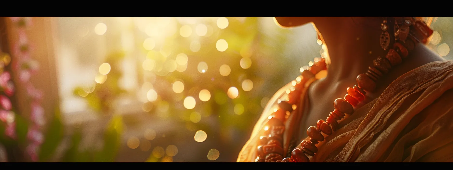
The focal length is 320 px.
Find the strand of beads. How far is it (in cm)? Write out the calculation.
Pixel: (362, 85)
Endpoints: (293, 161), (422, 22)
Apparent size = √((422 − 293)² + (161 − 22)²) = 190 px
True size ≈ 27.0 cm
Depth = focal length × true size / apparent size = 320 × 27.0 / 190 = 45.5 cm
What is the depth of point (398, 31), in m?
0.45
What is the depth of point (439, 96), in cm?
39.8
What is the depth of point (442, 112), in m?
0.39
